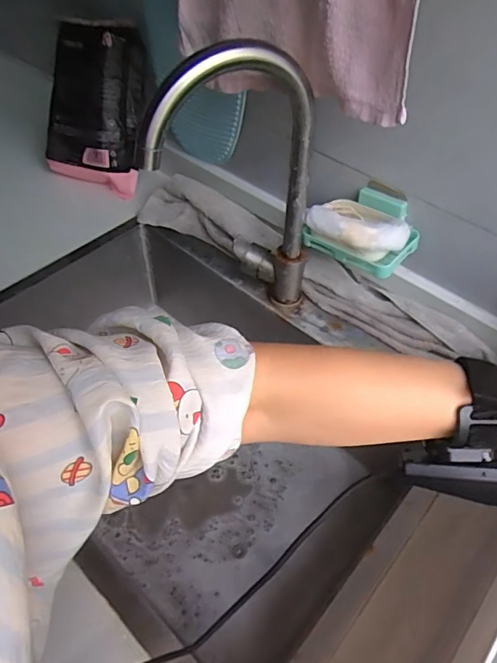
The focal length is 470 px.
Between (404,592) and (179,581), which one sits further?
(179,581)

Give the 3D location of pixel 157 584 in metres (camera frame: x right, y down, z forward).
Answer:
(-0.116, 0.322, 0.601)

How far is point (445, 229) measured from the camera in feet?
1.883

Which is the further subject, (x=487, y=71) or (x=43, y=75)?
(x=43, y=75)

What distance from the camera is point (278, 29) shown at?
43.3 cm

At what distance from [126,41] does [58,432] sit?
0.701m

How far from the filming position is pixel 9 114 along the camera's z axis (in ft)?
3.669

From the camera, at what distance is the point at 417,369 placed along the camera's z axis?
0.295 meters

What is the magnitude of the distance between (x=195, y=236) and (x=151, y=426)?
0.564 m

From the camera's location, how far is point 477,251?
1.854 ft

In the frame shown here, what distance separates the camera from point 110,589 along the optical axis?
42.6 cm

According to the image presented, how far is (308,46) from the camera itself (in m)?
0.425

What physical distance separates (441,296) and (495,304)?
0.063m

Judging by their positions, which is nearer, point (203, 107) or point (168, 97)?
point (168, 97)

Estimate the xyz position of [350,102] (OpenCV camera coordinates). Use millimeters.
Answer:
(90, -202, 415)

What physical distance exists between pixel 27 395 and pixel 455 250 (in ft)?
1.752

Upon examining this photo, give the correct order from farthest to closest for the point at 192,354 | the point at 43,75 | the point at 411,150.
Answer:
the point at 43,75, the point at 411,150, the point at 192,354

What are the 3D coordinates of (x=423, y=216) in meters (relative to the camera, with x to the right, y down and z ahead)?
(0.214, -0.141, 0.576)

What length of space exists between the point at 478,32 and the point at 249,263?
1.149 feet

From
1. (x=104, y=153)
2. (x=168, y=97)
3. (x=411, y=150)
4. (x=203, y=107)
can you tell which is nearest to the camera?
(x=168, y=97)

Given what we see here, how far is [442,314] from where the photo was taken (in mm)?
606

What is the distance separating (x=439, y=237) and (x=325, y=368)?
1.233 feet

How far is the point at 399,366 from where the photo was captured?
0.971ft
